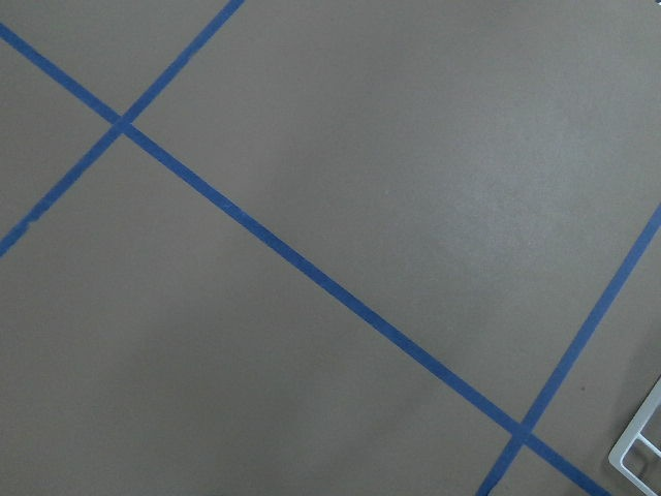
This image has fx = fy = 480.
Query: Using depth, how far is the point at (68, 39) from the point at (138, 308) in cm?
Result: 23.4
Query: What's the depth of the point at (375, 221) in this frame in cm?
Result: 38.2
Query: depth of the point at (68, 39)
Answer in cm.
Result: 39.6
Query: camera to the point at (138, 308) distance pls
Answer in cm.
Result: 35.6
